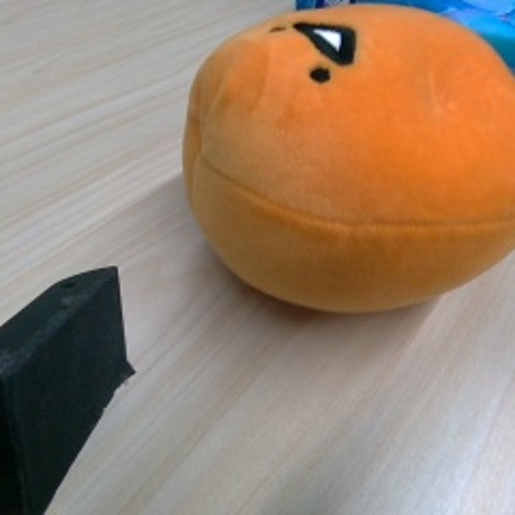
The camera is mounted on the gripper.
[request] Is the breadth of the orange plush near x=378, y=162 smaller than 0.15 m? Reply YES or NO.
[reply] YES.
